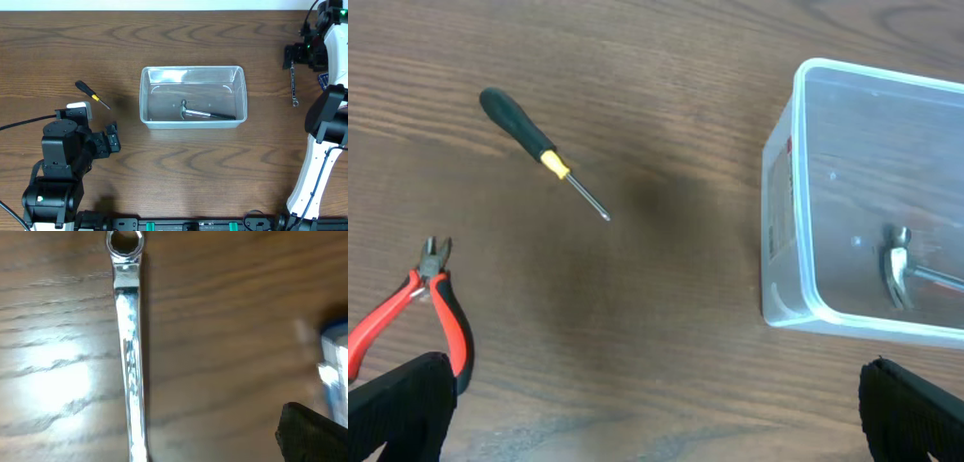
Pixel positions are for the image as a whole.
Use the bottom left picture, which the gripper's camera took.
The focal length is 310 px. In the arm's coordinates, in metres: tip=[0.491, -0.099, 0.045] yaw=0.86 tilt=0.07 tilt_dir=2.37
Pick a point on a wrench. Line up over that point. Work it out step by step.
Wrench: pixel (128, 336)
Spot straight below the gripper: (130, 350)
Offset right in the picture ≈ 0.000 m
Offset up in the picture ≈ 0.008 m
Picture right, in the arm's axes = (cos(yaw), sin(yaw)) = (cos(0.86), sin(0.86)) = (0.652, 0.758)
Picture up, in the arm's axes = (-sin(yaw), cos(yaw)) = (-0.758, 0.652)
Move = offset right × picture right + offset up × picture up = 0.000 × (0.652, 0.758) + 0.008 × (-0.758, 0.652) = (-0.006, 0.005) m
Target = tip + move = (0.491, -0.099) + (-0.006, 0.005) = (0.485, -0.094) m
Length of the move = √((-0.006)² + 0.005²) = 0.008 m
Already lined up (within 0.02 m)? 0.008 < 0.02, so yes
